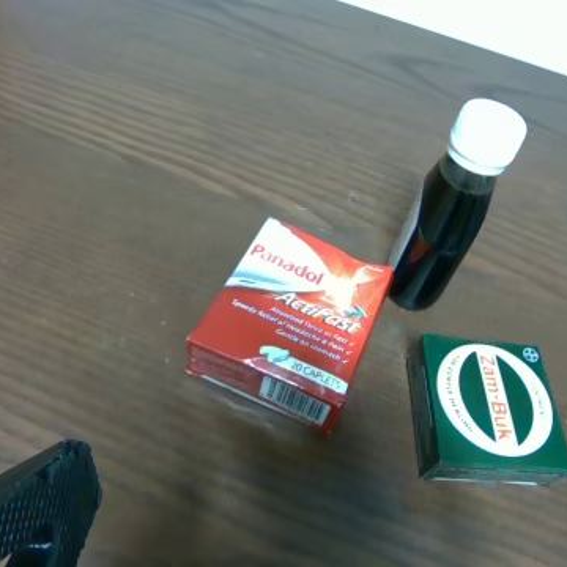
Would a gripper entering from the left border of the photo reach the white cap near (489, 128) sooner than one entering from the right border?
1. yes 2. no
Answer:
2
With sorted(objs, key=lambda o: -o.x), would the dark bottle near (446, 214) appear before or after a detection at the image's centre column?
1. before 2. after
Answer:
1
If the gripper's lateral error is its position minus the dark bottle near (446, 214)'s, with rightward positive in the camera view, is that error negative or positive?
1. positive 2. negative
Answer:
2
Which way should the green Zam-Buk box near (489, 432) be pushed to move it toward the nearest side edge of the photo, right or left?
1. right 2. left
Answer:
1
